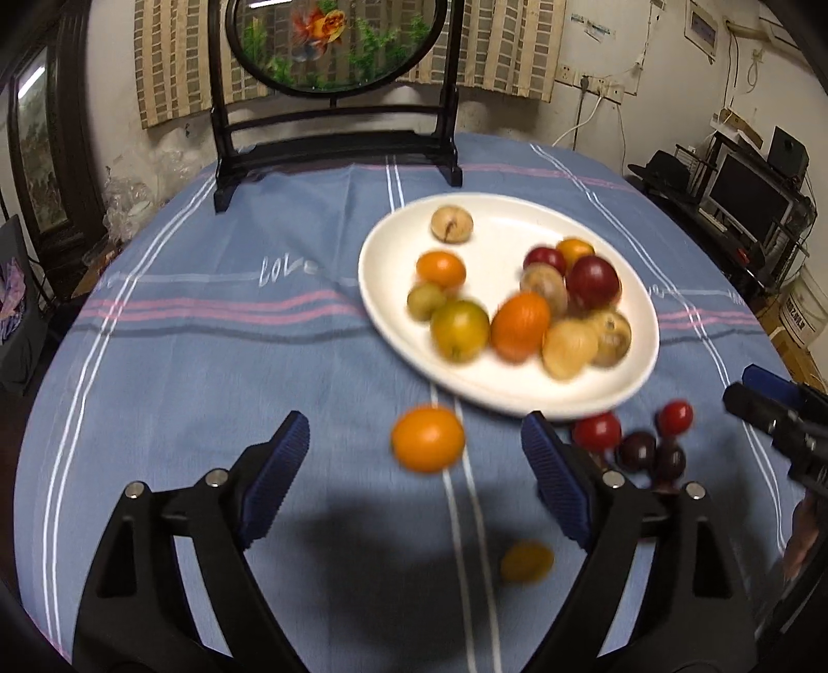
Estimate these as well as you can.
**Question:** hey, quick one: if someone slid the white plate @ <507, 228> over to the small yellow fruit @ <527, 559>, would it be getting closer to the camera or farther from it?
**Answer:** closer

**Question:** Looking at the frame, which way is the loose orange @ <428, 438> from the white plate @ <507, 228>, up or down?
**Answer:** down

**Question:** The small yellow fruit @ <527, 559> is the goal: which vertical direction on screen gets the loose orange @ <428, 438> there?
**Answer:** down

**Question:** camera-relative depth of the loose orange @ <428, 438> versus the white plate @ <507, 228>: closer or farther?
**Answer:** closer

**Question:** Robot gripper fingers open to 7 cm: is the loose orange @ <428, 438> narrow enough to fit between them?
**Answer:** Yep

